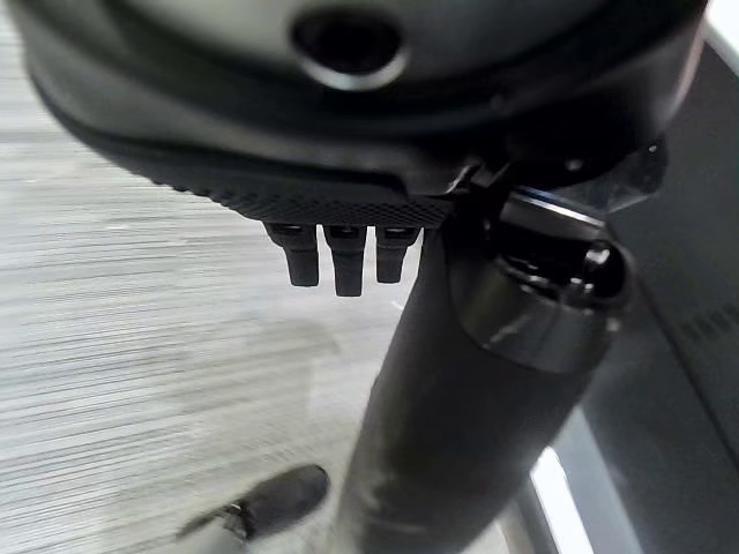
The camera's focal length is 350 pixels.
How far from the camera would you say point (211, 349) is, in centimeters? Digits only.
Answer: 55.0
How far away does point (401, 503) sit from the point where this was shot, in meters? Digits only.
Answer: 0.095
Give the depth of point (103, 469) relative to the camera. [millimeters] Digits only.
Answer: 463
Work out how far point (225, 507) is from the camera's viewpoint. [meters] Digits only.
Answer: 0.474
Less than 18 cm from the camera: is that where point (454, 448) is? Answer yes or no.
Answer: Yes.
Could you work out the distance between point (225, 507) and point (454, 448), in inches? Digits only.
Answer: 20.6
